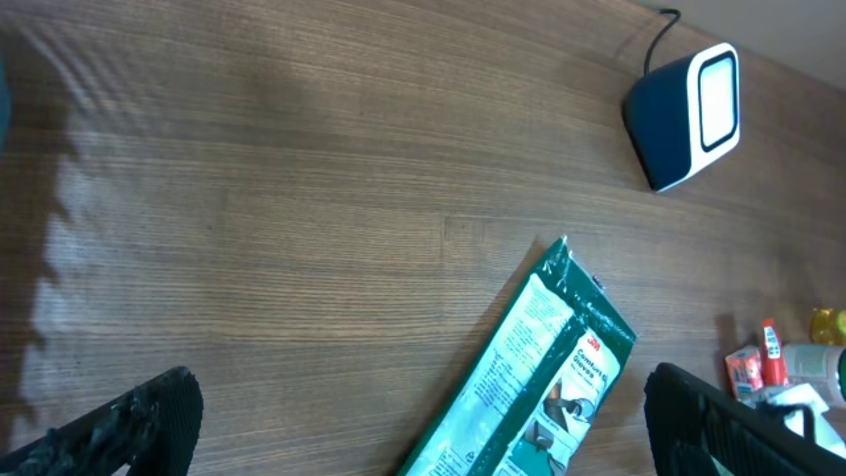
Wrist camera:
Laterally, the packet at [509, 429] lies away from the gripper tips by 6.8 cm to the right.
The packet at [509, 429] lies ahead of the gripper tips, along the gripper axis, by 16.6 cm.
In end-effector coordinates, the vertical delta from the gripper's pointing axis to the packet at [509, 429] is 21.0 cm down.
